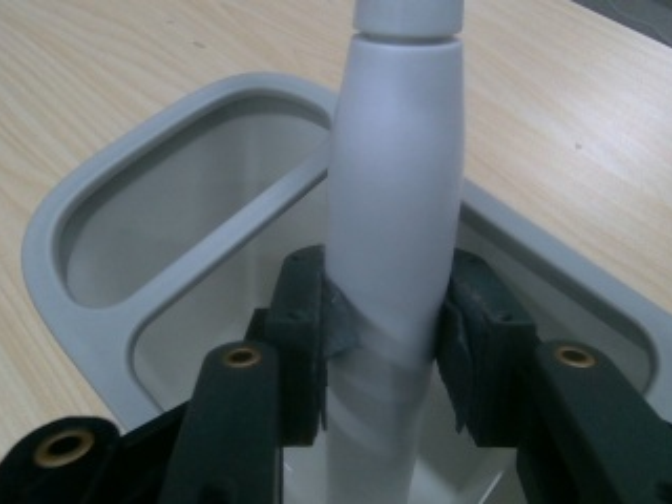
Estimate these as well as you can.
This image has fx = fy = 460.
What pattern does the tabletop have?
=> It has a light wood-grain pattern.
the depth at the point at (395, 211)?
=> The point at (395, 211) sits about 7.9 cm away.
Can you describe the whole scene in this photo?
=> A black gripper is holding a smooth, pale grey-white object upright between its two jaws. Behind and below it is a grey container with a divider, resting on a light wood-look surface.
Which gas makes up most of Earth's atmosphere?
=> Nitrogen
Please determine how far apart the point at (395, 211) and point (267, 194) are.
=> It comes to 3.0 cm.
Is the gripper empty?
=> No, it is holding a pale object between its jaws.
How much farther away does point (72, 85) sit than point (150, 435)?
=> It's 20.4 cm deeper.
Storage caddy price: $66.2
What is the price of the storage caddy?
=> $66.2
